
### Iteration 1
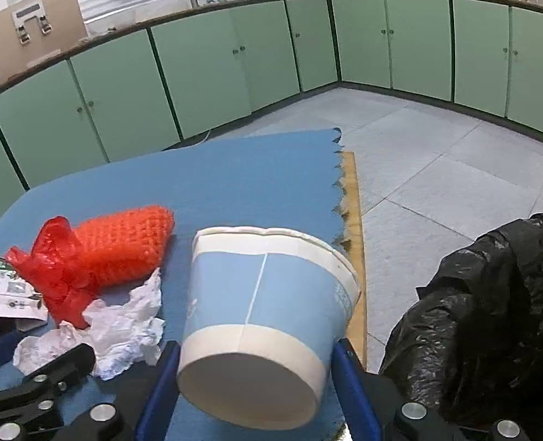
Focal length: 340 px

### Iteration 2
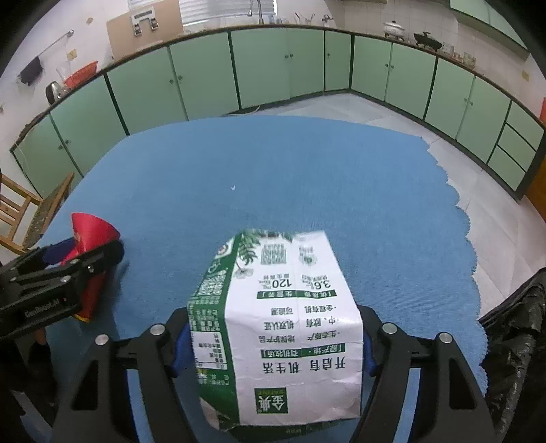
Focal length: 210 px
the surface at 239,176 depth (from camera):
19.2cm
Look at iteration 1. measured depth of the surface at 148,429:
7.0cm
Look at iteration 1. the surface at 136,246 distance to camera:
23.6cm
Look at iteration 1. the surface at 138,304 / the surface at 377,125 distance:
178.0cm
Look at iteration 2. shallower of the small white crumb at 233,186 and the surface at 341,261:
The surface at 341,261
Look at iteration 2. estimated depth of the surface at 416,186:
16.9cm
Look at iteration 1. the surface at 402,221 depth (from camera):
106.5cm
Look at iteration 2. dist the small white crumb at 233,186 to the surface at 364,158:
13.8cm
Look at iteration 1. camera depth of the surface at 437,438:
5.9cm
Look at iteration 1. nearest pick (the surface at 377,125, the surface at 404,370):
The surface at 404,370
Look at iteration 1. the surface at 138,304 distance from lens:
20.7cm
